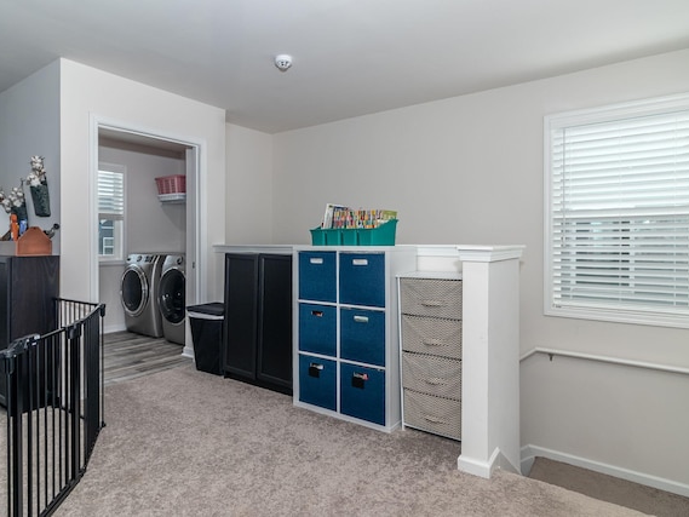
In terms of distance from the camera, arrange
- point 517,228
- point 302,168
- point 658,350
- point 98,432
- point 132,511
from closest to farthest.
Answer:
1. point 132,511
2. point 98,432
3. point 658,350
4. point 517,228
5. point 302,168

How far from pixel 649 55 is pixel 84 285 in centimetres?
434

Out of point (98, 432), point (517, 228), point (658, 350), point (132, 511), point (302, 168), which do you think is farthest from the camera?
point (302, 168)

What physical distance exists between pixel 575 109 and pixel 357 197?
2.09 meters

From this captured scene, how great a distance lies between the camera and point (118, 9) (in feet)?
8.22

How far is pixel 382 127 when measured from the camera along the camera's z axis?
176 inches

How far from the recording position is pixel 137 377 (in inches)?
147

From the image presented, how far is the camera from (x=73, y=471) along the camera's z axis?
2116mm

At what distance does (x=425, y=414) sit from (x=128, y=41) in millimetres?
3017

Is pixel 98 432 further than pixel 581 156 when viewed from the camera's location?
No

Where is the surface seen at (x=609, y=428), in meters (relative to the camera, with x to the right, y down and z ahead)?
(1.92, 1.23, 3.30)

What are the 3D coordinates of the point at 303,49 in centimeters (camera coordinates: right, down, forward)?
(-28, -140, 301)

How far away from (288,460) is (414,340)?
3.24 feet

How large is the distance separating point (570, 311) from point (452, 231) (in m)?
1.15

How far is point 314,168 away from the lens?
5.03 m

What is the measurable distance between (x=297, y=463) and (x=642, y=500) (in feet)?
7.81

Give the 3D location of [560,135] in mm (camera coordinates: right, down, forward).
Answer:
(1655, -949, 3499)

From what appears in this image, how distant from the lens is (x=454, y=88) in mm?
3792

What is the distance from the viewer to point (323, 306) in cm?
296

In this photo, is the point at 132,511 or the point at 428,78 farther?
the point at 428,78

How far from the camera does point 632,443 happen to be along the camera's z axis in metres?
3.21

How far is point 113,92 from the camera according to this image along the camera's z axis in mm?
3490

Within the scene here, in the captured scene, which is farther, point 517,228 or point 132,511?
point 517,228
